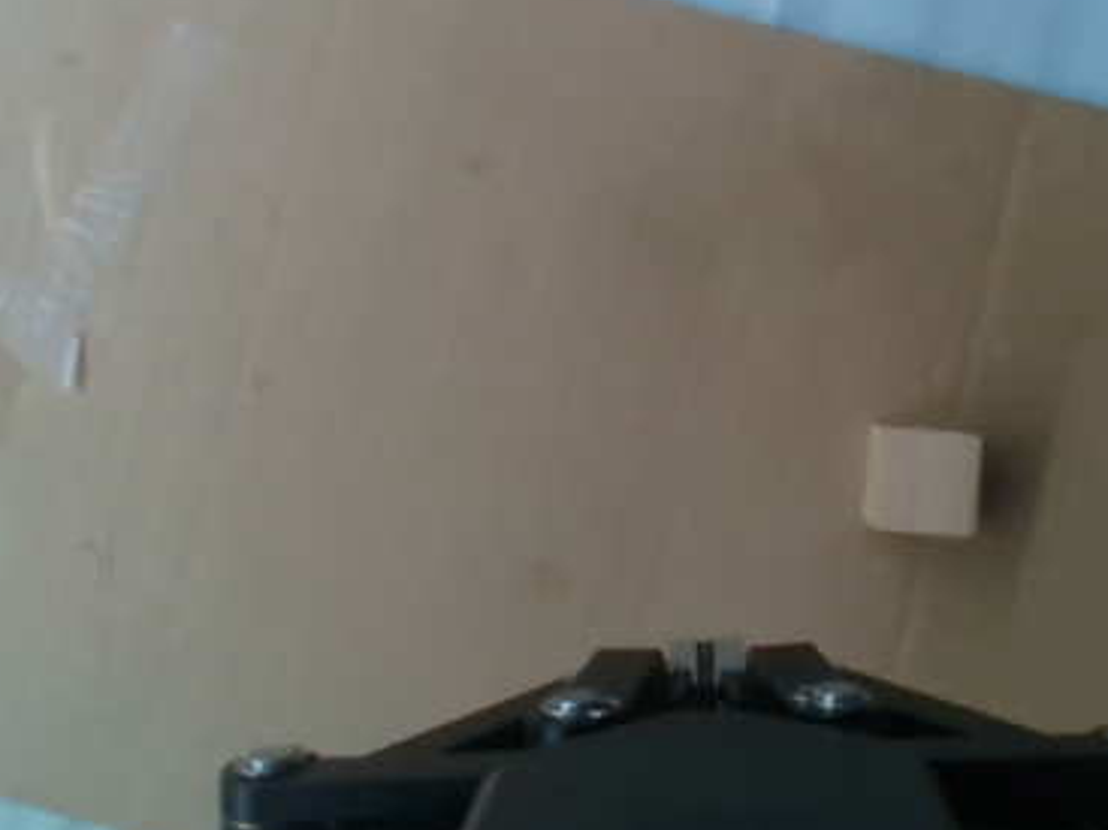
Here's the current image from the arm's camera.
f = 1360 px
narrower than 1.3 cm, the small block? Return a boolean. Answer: false
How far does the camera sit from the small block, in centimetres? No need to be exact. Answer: 40
